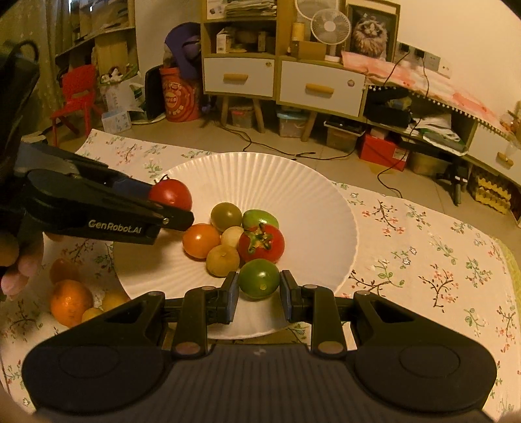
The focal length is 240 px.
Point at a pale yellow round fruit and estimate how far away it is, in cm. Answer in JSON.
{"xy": [113, 300], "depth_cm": 12.9}
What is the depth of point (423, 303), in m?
0.143
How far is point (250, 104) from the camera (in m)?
0.897
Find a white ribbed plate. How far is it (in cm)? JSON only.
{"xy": [315, 218], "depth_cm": 18.1}
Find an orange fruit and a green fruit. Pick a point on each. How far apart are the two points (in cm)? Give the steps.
Orange fruit: pixel (71, 298), depth ≈ 12.0 cm
Green fruit: pixel (259, 278), depth ≈ 11.6 cm
Offset across the image ≈ 12.8 cm
Depth offset = 12.0 - 11.6 = 0.4 cm
Distance = √(offset across the image² + depth offset²) = √(12.8² + 0.4²) = 12.8 cm
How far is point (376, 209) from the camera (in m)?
0.217
